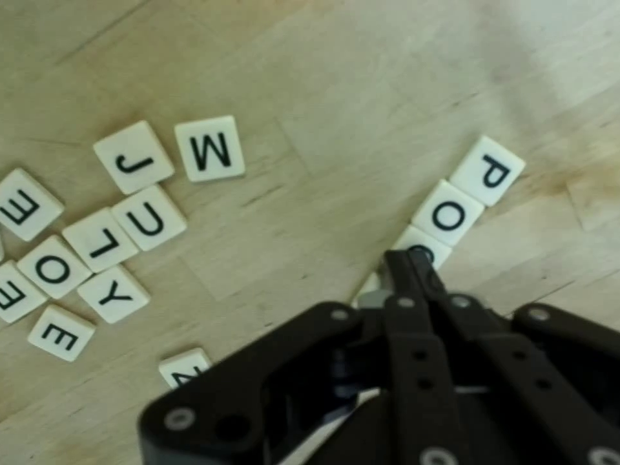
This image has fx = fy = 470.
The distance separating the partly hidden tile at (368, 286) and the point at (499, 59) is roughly 8.8 cm.
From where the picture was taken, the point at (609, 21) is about 14.1 cm away.
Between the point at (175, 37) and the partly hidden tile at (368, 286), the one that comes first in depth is the point at (175, 37).
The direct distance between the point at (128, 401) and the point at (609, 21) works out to 22.0 cm.
